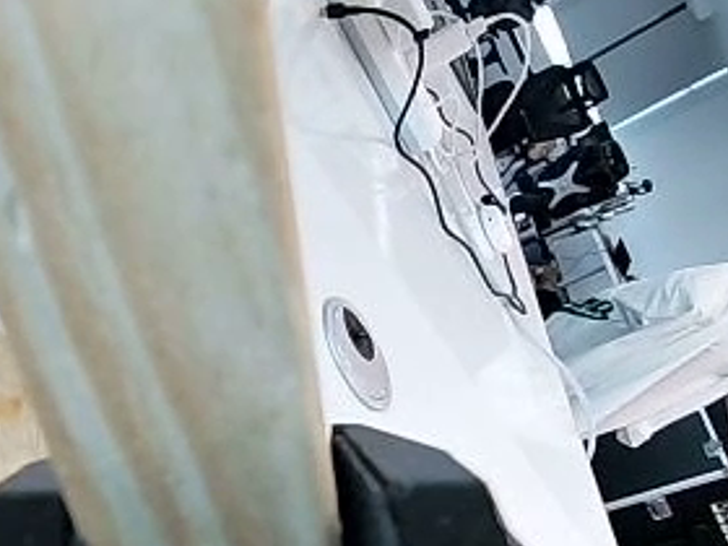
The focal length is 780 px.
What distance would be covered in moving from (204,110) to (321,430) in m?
0.03

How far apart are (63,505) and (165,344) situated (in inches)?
0.81

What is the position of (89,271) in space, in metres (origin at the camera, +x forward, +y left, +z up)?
(0.062, 0.022, 0.000)

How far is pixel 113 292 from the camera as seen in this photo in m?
0.06

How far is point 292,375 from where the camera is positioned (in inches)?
2.58

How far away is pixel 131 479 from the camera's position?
0.211ft

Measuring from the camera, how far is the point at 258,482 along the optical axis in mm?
66

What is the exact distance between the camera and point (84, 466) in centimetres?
6.4

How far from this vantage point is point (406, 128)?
30.41 inches

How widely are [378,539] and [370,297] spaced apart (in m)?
0.38

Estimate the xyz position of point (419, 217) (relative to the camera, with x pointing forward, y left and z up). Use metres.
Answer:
(0.684, -0.044, 0.044)

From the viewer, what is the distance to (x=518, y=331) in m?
0.89

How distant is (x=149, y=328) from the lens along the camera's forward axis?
6.3cm

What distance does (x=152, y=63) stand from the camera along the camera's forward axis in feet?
0.20

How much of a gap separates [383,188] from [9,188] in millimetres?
548

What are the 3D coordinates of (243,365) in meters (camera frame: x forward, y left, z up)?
(0.065, 0.010, -0.008)

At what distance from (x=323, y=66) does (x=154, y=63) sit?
568 millimetres

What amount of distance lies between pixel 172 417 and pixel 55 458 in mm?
11
